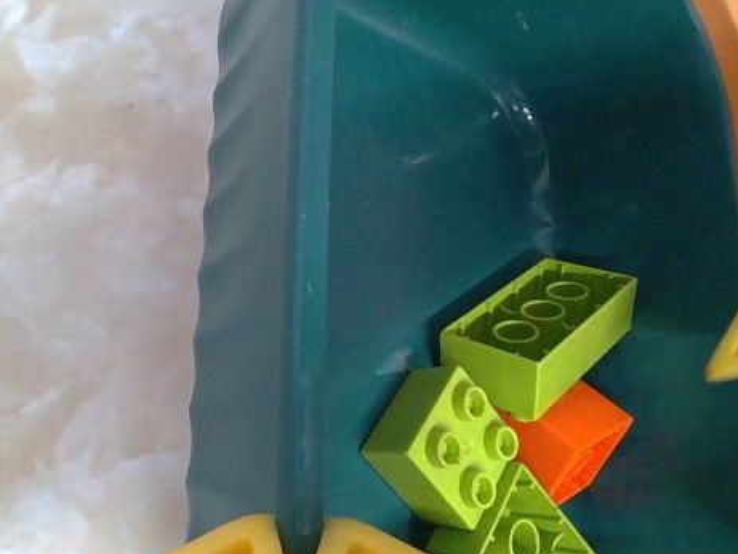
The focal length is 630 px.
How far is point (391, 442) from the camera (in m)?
0.17
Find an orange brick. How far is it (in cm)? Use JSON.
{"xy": [567, 445], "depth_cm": 17.9}
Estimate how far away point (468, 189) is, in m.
0.21
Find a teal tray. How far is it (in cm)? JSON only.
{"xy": [450, 109], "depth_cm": 21.2}
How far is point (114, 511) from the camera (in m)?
0.21
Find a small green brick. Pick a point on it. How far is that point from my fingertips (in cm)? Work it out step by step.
Where the fingertips would meet: at (300, 552), depth ≈ 9.4 cm
Small green brick: at (442, 445), depth ≈ 16.4 cm
Ahead = object depth - fingertip depth = 16.4 - 9.4 = 7.0 cm
Right of the fingertips ≈ 3.8 cm
Down from the fingertips ≈ -0.2 cm
Straight-line distance = √(ahead² + right² + down²) = √(7.0² + 3.8² + (-0.2)²) = 8.0 cm
